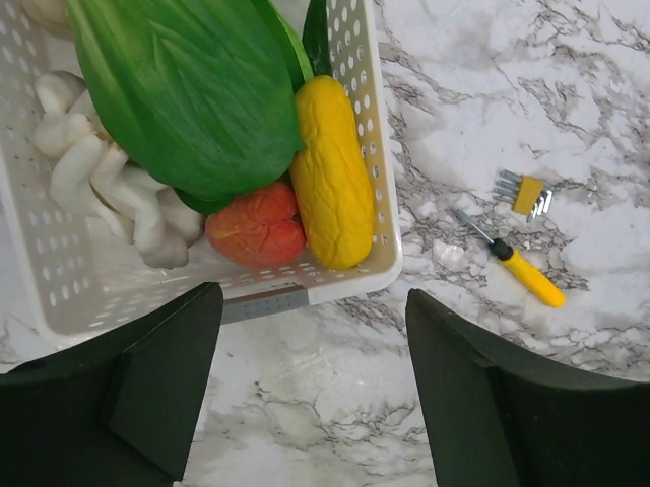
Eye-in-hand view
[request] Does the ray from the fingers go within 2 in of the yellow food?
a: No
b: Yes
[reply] b
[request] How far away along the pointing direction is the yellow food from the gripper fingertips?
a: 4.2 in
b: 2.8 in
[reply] a
